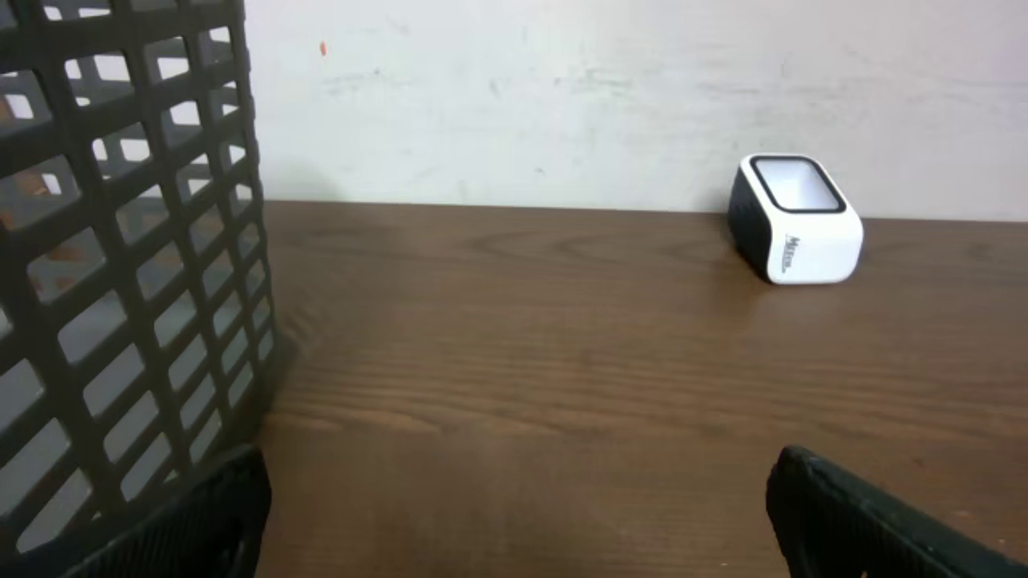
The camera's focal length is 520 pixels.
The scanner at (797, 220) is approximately 12.4 centimeters in width.
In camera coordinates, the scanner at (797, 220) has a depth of 45.8 centimeters.
